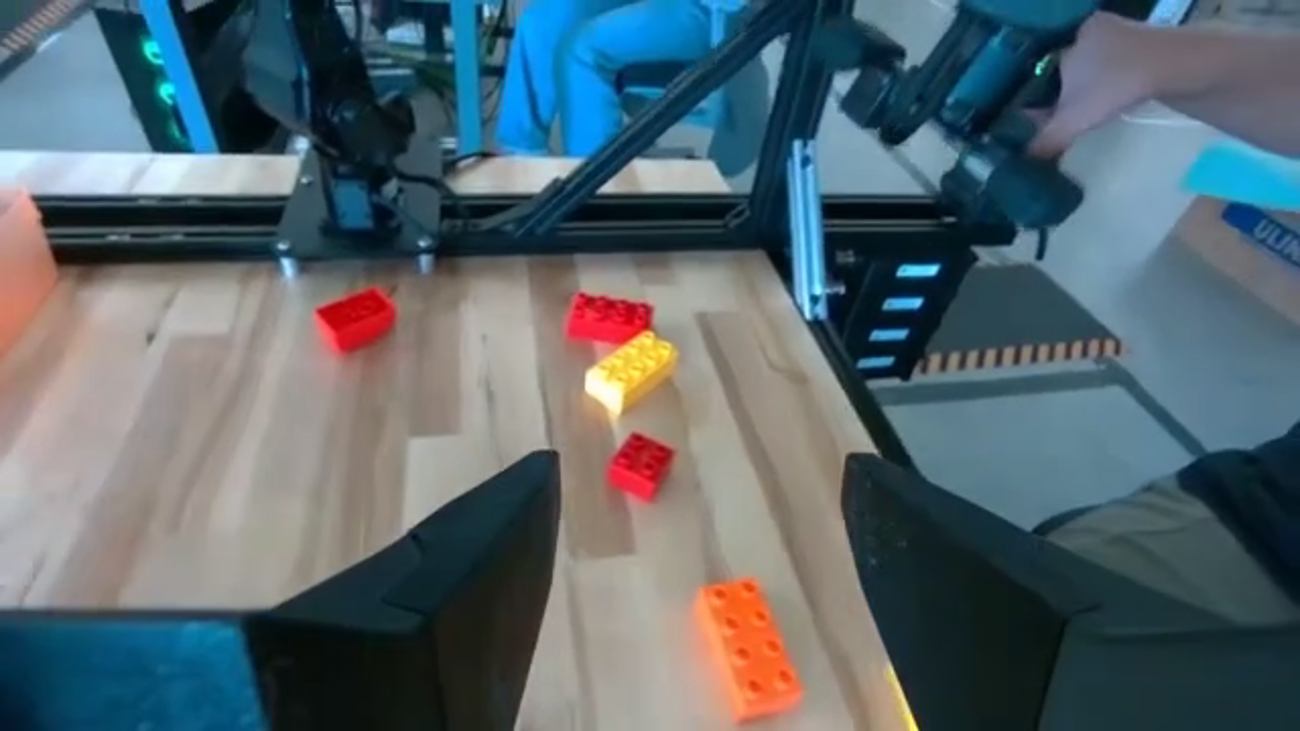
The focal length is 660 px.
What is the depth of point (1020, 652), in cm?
6.6
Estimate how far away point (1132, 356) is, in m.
2.00
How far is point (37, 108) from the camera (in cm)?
244.1
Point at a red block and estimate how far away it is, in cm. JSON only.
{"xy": [354, 321], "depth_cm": 47.2}
